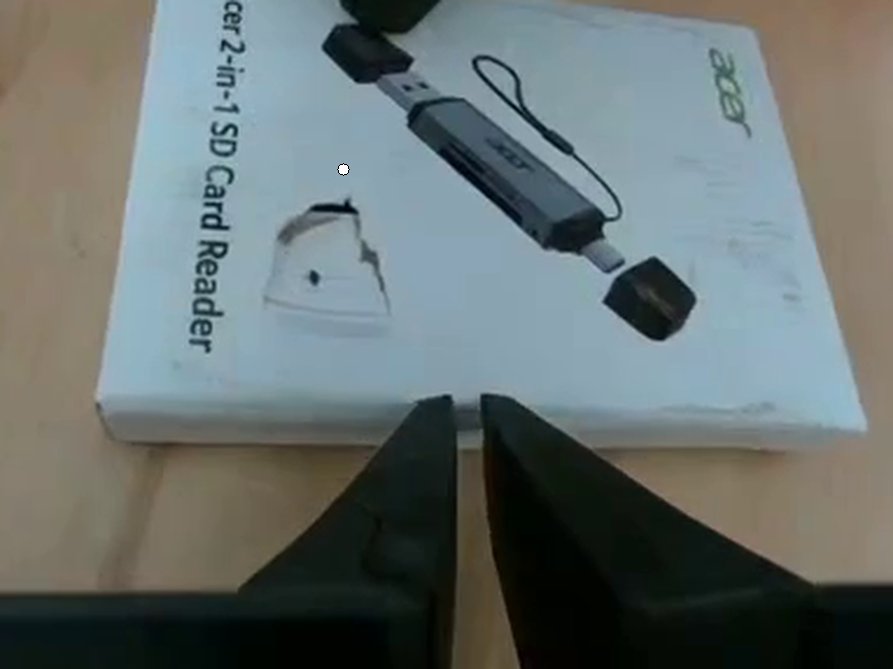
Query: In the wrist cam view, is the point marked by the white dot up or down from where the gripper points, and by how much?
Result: up: 0.033 metres
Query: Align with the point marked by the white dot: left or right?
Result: left
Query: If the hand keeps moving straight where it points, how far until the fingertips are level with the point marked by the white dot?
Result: 0.020 metres
